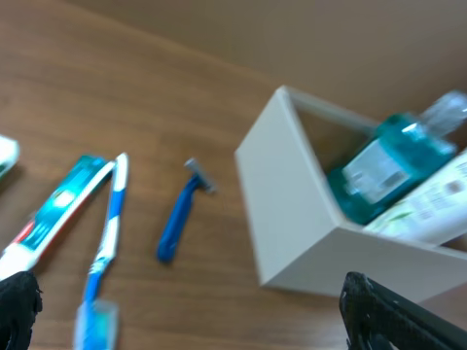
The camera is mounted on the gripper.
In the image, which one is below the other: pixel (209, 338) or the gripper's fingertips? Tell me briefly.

Pixel (209, 338) appears below the gripper's fingertips in the image.

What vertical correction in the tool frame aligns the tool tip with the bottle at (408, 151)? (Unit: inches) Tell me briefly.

You'd move 2 inches down.

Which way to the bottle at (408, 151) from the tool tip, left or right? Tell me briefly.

Pretty sure it's right.

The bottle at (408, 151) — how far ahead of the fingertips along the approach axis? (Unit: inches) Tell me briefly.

10 inches or so.

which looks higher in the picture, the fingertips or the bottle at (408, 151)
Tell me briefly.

The bottle at (408, 151) is higher in the picture.

